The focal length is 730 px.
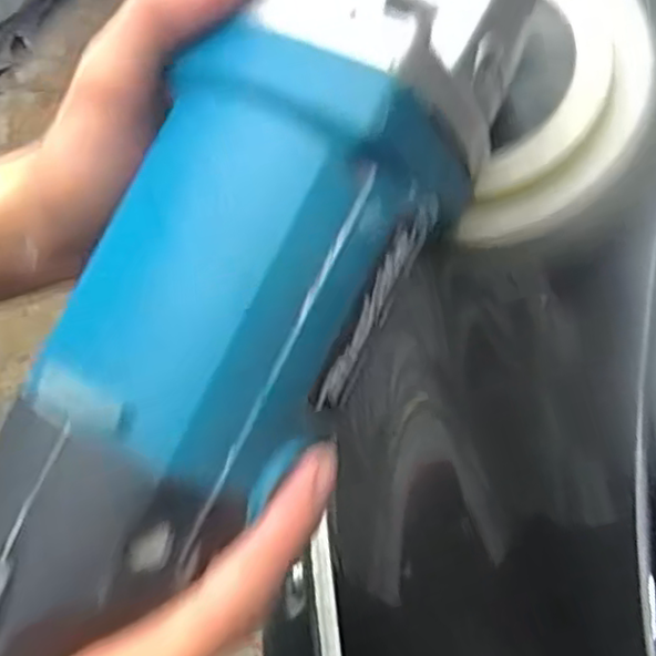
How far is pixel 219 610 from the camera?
19.9 cm

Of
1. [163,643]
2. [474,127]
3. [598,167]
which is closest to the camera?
[163,643]

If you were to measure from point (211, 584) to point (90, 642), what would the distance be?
1.22 inches

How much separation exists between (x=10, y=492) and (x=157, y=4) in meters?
0.14

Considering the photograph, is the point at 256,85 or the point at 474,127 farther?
the point at 474,127

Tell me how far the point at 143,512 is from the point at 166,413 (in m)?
0.03

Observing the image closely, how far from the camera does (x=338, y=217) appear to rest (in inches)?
7.74

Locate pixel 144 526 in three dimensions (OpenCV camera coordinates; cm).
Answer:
(-4.5, 4.9, 19.6)

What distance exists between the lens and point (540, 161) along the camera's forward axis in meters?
0.28

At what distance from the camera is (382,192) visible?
0.20 meters

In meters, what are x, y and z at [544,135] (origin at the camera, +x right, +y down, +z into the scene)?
(0.086, -0.076, 0.277)

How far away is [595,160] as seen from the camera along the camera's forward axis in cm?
27.9

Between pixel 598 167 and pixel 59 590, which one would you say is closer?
pixel 59 590

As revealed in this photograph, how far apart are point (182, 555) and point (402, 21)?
0.15 metres

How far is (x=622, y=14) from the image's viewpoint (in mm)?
286

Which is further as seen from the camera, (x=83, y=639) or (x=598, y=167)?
(x=598, y=167)

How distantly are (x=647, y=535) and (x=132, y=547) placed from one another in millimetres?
178

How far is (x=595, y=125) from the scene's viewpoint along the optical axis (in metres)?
0.28

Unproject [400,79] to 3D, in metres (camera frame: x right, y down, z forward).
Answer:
(0.019, -0.065, 0.186)

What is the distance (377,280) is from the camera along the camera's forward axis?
21.5cm

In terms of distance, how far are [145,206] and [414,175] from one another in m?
0.08

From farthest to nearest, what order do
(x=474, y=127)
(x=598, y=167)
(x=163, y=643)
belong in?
(x=598, y=167), (x=474, y=127), (x=163, y=643)

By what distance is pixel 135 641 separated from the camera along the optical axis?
7.75 inches
